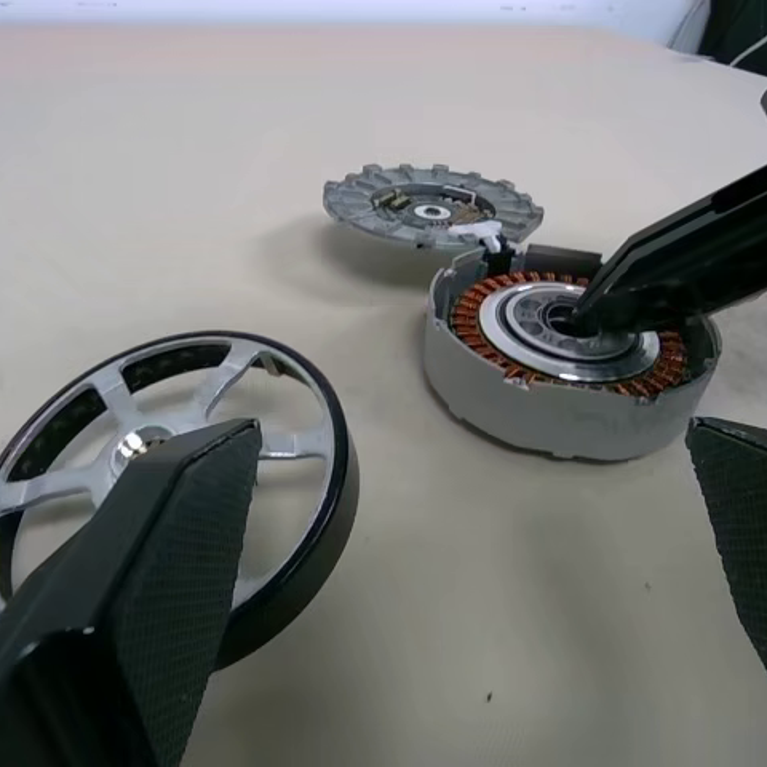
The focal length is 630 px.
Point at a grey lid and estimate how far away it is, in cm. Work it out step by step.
Position in the image: (403, 203)
Opposite edges: (323, 196), (542, 216)
Span in pixels = √((542 - 323)² + (216 - 196)²) = 220 px
True span ≈ 8.9 cm
Distance from the camera = focal length × true span / span in pixels = 630 × 8.9 / 220 = 25.5 cm
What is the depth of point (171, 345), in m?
0.17
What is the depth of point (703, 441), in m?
0.10
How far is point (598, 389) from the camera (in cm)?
17.7
